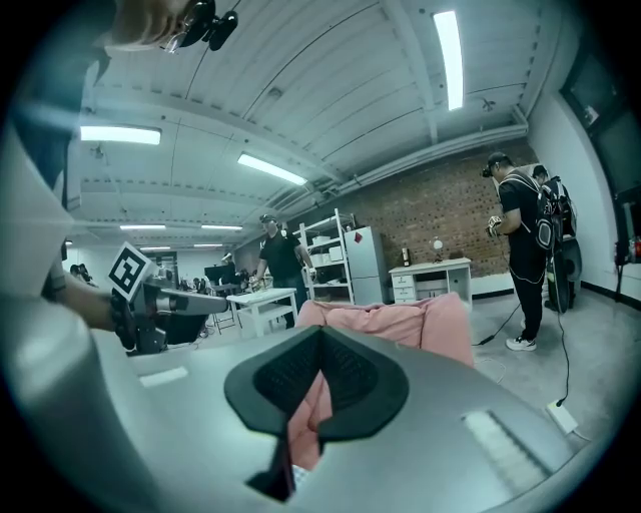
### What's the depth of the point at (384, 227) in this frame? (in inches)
~115.8 in.

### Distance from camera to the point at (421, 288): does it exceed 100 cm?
Yes.

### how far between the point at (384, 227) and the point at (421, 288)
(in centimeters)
~135.8 cm.

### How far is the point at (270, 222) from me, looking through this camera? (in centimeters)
~184.6 cm.

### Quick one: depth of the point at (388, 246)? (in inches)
~113.9 in.

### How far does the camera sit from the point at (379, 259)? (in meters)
~2.572 m.

